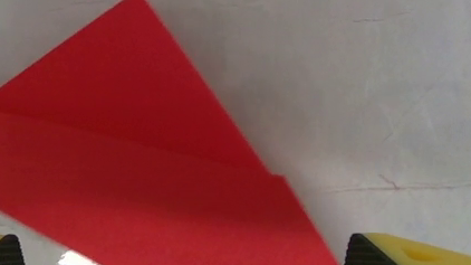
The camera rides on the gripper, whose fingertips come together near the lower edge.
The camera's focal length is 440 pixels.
Camera view: the paper plane at (130, 157) left or right of the gripper?
left
Ignoring left-right and up-down, how far ahead of the fingers along the gripper's pointing direction is the paper plane at (130, 157) (centimeters)? Leave out the unit.
4
